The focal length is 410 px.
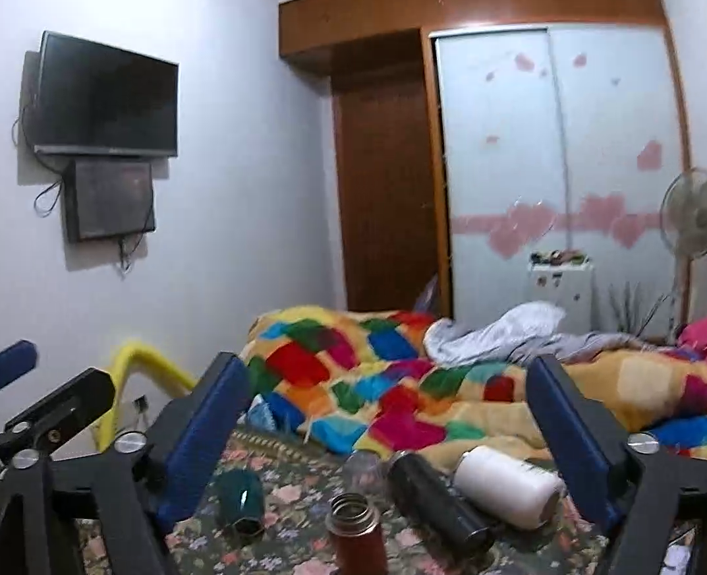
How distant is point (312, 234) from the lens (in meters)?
3.064

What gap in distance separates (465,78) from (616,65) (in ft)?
3.109

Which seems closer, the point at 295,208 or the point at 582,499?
the point at 582,499

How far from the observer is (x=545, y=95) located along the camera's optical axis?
196.9cm

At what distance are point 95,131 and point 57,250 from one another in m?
0.457

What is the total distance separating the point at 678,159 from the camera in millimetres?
1713

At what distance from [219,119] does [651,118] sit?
2.470 meters

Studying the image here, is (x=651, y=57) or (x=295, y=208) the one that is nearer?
(x=651, y=57)

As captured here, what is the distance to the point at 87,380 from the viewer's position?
13.6 cm

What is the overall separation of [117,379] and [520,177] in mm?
2257

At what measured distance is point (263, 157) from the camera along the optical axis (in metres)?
2.432

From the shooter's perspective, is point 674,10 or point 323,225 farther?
point 323,225

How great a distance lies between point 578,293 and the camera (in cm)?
182.4

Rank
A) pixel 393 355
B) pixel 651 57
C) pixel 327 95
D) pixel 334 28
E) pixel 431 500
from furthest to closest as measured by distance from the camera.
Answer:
1. pixel 327 95
2. pixel 334 28
3. pixel 651 57
4. pixel 393 355
5. pixel 431 500

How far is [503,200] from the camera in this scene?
2.210 m

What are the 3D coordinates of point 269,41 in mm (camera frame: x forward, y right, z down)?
(2370, -599, -1653)

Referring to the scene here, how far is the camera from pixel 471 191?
2.274m

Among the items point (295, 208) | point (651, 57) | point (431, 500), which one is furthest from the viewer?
point (295, 208)

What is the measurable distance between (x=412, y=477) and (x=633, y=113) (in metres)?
2.328

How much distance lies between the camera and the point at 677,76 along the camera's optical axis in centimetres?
158.0

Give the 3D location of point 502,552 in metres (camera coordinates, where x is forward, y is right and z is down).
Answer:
(0.413, 0.180, 0.342)

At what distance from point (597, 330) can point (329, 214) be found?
2201mm

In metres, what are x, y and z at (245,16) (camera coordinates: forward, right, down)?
(2.081, -0.712, -1.668)
